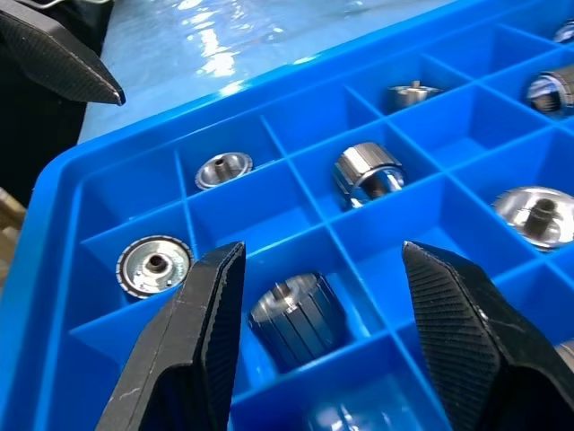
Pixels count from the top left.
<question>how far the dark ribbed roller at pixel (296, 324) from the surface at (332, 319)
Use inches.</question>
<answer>0.6 in</answer>
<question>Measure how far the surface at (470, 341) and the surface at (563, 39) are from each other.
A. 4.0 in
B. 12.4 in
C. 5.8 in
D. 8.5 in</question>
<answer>D.</answer>
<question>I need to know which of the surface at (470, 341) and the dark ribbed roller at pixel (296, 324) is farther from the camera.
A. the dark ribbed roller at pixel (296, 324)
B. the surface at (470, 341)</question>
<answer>A.</answer>
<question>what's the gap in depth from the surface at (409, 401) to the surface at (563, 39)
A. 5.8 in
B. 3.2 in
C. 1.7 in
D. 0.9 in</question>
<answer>B.</answer>
